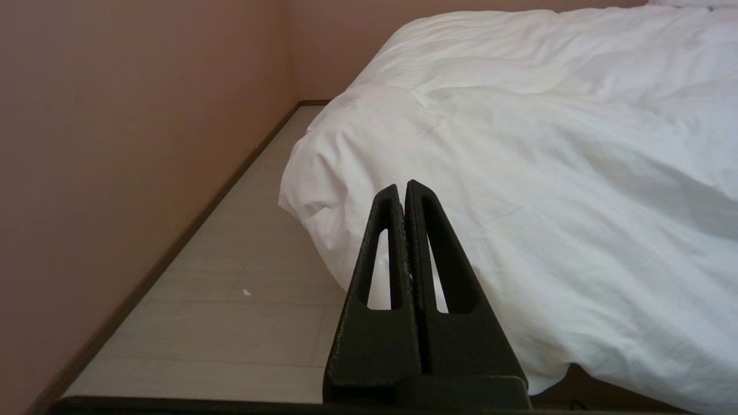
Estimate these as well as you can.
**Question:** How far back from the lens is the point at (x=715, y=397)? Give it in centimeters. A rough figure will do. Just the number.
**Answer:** 39

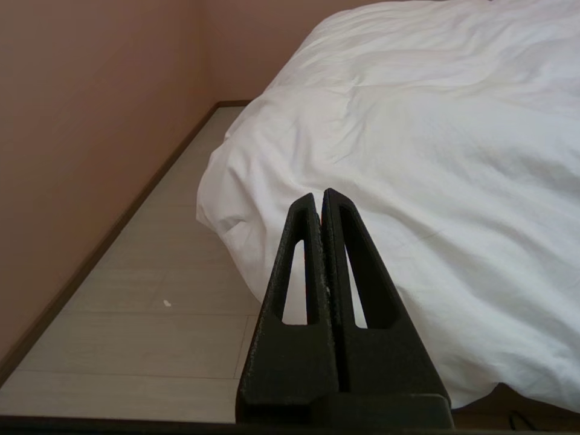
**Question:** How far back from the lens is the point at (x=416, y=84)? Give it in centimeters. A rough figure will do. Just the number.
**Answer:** 57

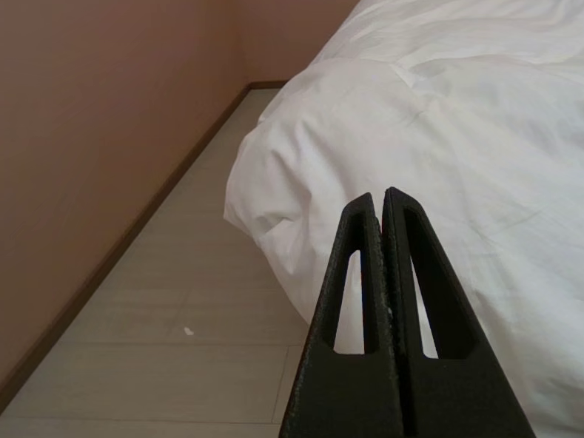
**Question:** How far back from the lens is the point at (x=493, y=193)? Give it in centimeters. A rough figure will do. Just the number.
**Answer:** 40

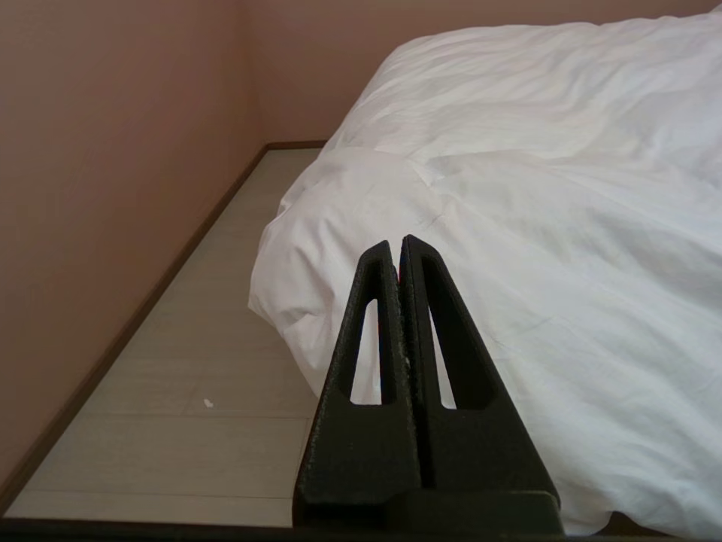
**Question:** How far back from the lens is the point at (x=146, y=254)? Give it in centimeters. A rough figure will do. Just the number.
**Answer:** 149

